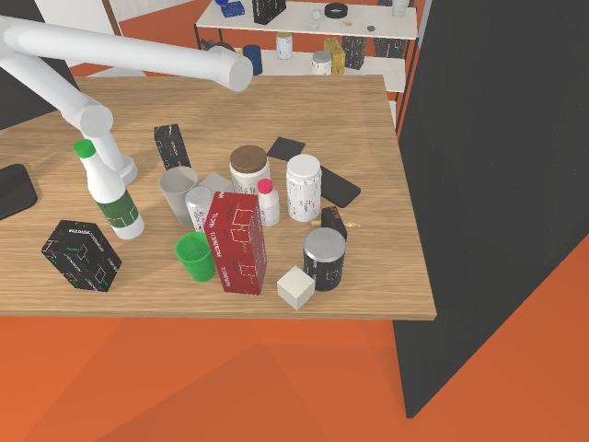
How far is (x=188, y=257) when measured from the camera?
2.420 feet

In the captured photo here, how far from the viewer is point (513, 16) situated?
24.73 inches

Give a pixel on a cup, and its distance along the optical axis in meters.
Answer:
(177, 184), 0.809 meters

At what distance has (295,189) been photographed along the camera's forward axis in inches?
29.71

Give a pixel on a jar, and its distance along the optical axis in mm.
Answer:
[248,168], 784 mm

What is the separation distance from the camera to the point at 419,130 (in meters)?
1.15

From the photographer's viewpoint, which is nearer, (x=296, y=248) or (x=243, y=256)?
(x=243, y=256)

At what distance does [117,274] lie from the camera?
2.496ft

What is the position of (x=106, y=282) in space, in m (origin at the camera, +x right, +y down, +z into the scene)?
(-0.356, 0.116, 0.730)

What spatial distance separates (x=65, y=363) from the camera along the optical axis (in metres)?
1.42

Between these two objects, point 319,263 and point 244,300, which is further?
point 244,300

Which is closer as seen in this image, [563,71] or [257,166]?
[563,71]

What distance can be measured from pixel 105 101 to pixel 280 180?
24.44 inches

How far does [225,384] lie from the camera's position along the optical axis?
1362 mm

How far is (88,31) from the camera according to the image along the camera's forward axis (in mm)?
654

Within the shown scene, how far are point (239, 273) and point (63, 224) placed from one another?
0.32 m

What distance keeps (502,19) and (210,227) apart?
609 millimetres

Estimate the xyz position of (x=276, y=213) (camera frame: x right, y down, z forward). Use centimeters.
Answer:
(-3.8, -1.6, 81.0)

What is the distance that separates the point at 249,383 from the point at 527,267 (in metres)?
1.06

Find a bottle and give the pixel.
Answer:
[109, 192]
